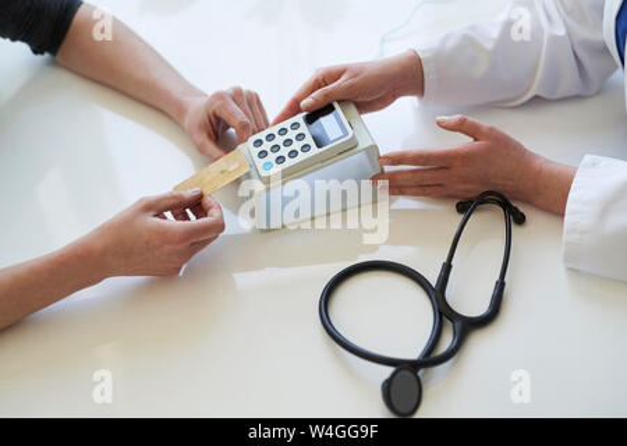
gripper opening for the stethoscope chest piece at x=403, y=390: 42 mm
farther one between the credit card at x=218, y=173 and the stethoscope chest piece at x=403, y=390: The credit card
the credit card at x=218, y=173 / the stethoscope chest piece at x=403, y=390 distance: 287 mm
